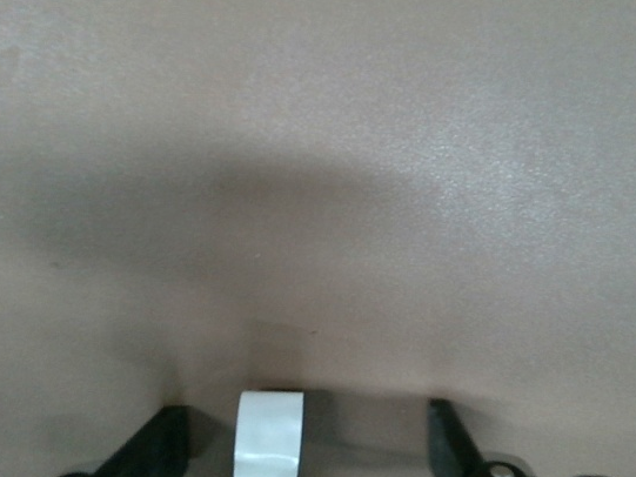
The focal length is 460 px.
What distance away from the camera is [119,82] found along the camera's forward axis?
0.420 ft

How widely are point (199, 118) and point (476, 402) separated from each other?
11.8cm

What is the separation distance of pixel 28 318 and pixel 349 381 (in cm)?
9.8

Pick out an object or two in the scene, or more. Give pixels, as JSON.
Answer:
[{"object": "pale band", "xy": [268, 459]}]

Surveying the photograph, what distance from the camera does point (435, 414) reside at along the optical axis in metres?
0.135

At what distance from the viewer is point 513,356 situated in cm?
13.5

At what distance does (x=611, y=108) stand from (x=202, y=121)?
0.379 ft

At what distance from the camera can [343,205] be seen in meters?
0.131

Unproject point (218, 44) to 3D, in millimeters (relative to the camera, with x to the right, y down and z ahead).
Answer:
(-27, -53, 126)

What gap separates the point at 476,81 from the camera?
126 millimetres

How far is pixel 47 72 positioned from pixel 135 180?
0.037 metres

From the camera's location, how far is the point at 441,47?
0.409 feet

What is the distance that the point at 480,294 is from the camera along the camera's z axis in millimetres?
133

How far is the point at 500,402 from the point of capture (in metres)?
0.137

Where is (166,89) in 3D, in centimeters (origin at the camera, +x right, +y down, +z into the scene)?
(-4.2, -4.1, 12.8)
